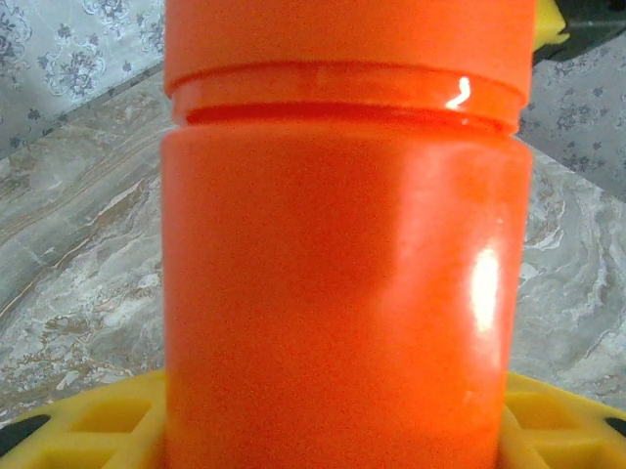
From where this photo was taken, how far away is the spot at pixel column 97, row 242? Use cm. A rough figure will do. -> 34
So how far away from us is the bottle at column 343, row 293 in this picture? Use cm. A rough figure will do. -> 5
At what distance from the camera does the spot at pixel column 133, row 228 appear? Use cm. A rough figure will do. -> 36
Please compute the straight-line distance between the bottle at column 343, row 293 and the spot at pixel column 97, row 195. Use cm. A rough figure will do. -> 39
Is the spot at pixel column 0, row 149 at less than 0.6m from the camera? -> Yes.
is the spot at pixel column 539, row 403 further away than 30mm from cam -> Yes.
